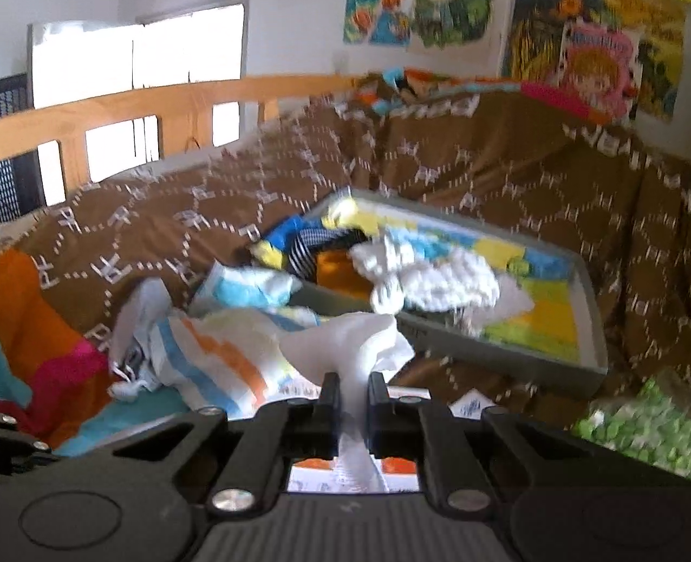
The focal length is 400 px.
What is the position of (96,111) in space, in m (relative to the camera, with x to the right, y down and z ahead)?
(-0.375, -0.255, 0.480)

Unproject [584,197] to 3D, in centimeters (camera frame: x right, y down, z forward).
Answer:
(39.2, -13.9, 56.8)

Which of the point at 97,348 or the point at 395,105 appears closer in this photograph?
the point at 97,348

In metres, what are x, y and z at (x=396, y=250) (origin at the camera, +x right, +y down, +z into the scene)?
(0.048, -0.030, 0.382)

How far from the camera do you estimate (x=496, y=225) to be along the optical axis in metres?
0.569

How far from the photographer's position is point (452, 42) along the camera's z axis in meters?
1.055

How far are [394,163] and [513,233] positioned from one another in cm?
24.5

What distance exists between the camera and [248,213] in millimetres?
447

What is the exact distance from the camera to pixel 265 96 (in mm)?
793

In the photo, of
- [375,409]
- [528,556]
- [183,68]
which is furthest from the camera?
[183,68]

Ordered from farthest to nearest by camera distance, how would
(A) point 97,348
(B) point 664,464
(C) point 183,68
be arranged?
(C) point 183,68 > (A) point 97,348 > (B) point 664,464

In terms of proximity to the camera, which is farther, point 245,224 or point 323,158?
point 323,158

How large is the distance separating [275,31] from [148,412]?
1.563 meters

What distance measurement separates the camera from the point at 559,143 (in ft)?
2.021

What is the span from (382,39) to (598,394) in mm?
1259

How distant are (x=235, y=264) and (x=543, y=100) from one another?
26.94 inches

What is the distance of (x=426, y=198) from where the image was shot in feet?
1.943

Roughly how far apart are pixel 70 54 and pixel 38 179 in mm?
613

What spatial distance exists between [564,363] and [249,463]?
1.049 ft

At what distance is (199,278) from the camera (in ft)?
1.209

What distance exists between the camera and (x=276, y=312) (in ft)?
0.928

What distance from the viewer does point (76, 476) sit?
0.173 ft

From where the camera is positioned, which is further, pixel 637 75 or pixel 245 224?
pixel 637 75
